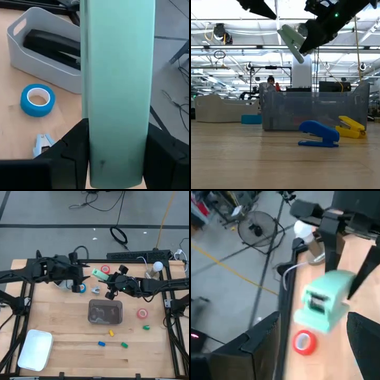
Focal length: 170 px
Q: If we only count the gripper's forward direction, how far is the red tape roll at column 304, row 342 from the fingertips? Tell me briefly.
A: Looks like 27.0 centimetres.
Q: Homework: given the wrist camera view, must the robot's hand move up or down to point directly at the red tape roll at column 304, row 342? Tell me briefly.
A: Down, in the camera frame.
